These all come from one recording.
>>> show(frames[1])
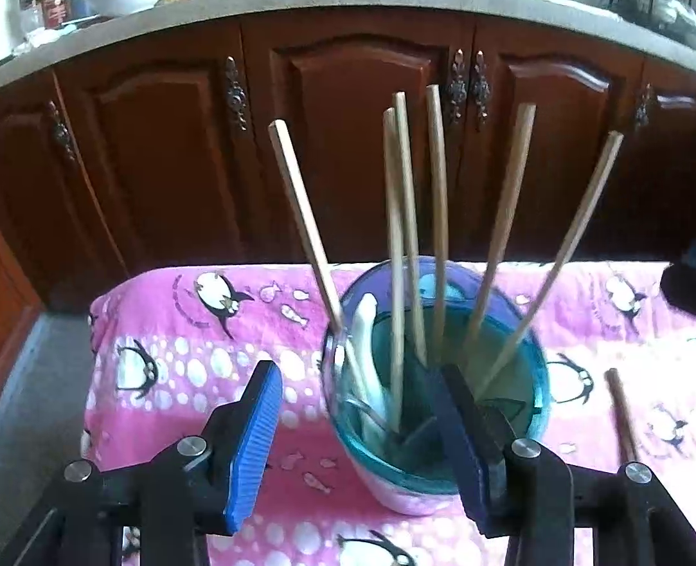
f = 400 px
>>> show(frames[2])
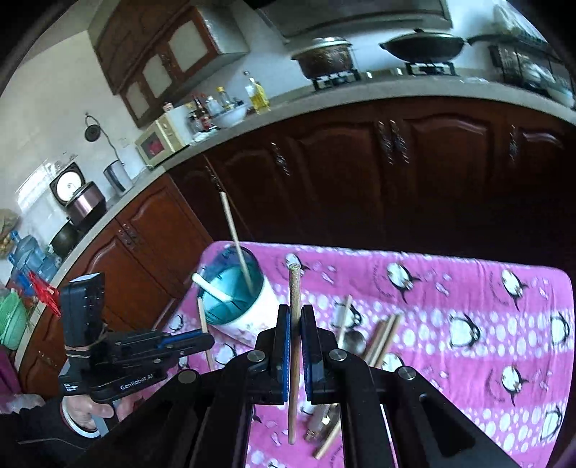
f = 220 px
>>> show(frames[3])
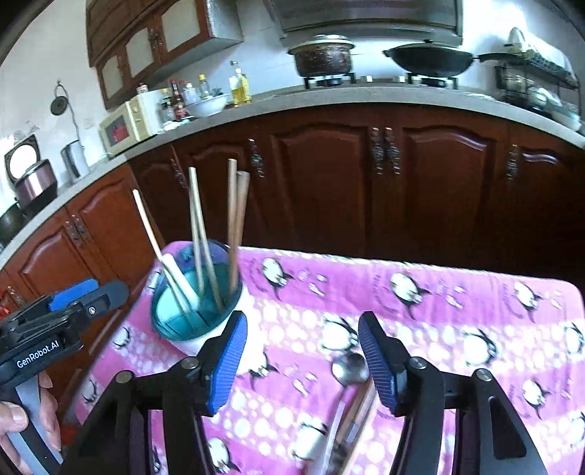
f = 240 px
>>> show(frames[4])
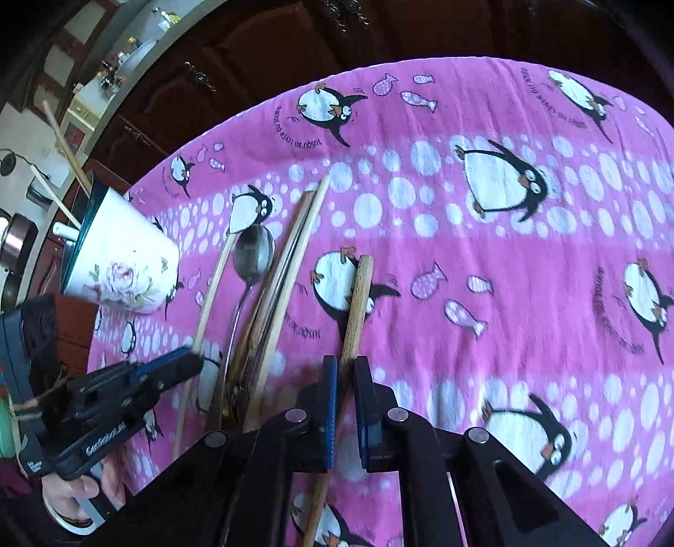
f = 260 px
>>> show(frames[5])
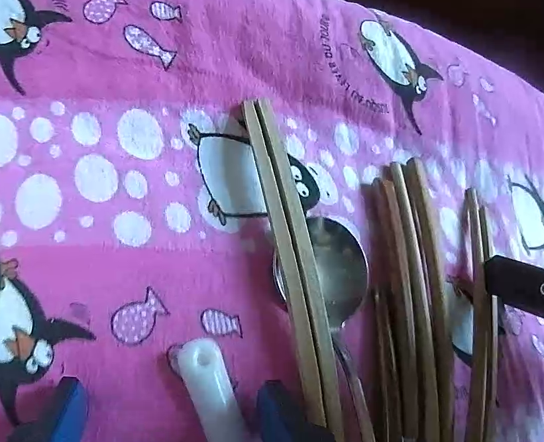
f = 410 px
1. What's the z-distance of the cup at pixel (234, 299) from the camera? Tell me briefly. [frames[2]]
The cup at pixel (234, 299) sits about 37 cm away.
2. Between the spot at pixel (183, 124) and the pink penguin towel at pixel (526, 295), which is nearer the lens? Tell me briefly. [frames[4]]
Pretty sure it's the pink penguin towel at pixel (526, 295).
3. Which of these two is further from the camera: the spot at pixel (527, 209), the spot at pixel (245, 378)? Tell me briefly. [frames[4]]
The farther one is the spot at pixel (245, 378).
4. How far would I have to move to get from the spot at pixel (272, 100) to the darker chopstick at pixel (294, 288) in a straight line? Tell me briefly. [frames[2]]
Straight line: 131 cm.
